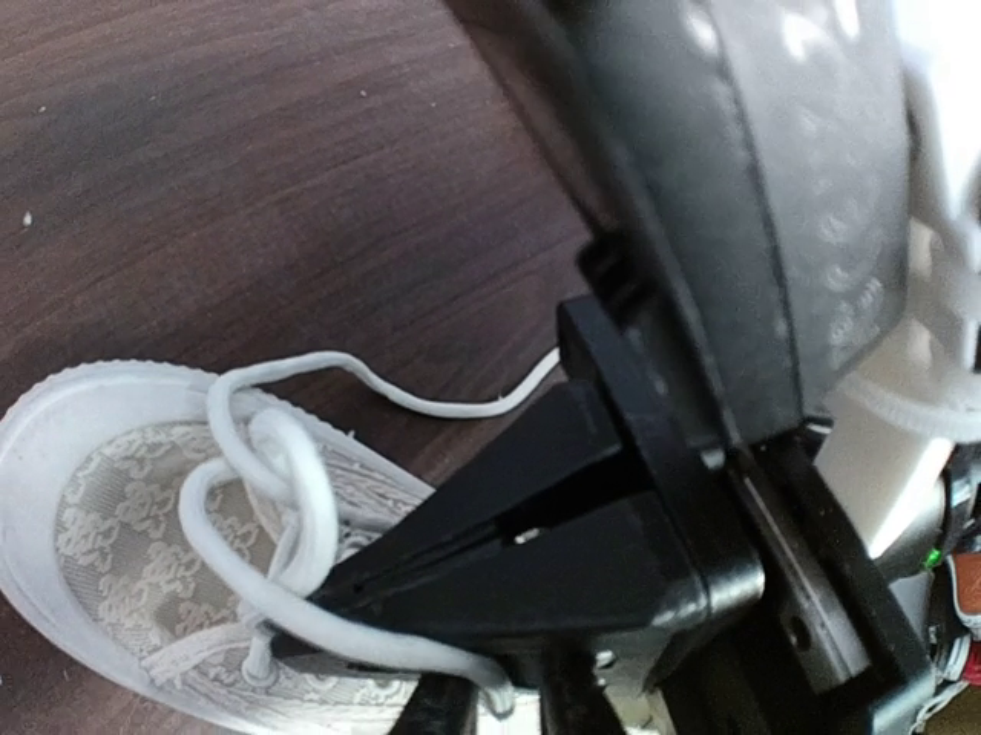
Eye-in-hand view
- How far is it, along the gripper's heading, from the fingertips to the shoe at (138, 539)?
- 1.4cm.
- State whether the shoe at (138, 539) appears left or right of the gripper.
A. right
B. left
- B.
